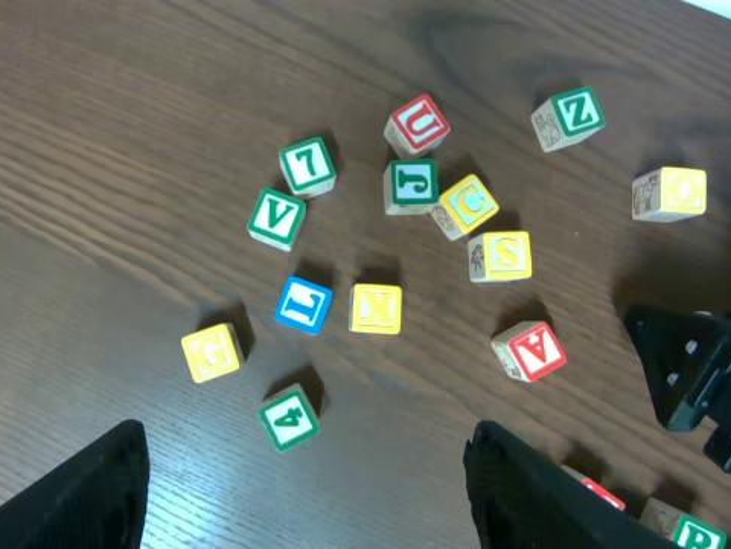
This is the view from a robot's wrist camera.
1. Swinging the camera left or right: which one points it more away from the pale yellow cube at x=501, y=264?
Left.
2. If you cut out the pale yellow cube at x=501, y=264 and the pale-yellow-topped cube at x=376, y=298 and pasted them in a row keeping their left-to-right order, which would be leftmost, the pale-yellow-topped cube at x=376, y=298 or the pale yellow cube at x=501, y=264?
The pale-yellow-topped cube.
